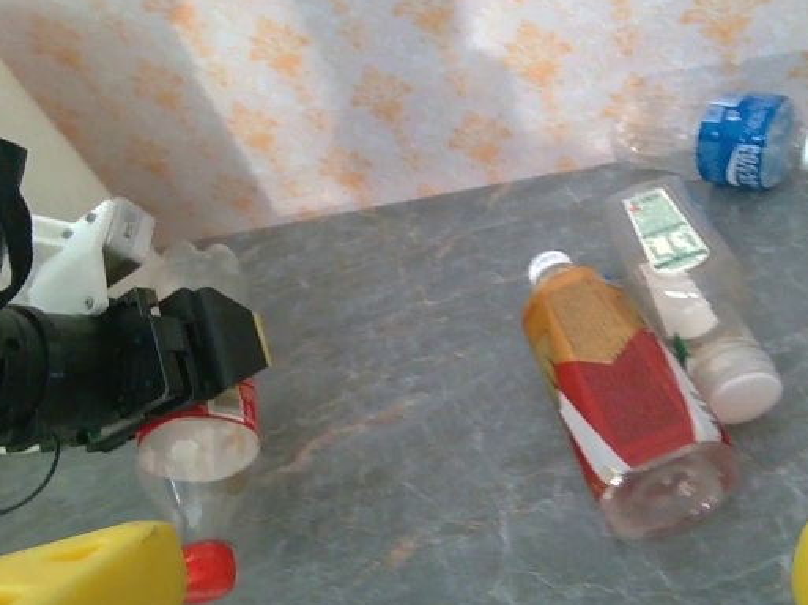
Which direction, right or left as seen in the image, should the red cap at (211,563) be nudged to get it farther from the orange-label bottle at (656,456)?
Left.

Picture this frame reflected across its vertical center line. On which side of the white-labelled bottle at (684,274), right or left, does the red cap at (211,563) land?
Right.

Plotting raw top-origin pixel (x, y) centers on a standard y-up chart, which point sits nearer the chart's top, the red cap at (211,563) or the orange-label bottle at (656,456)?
The red cap.

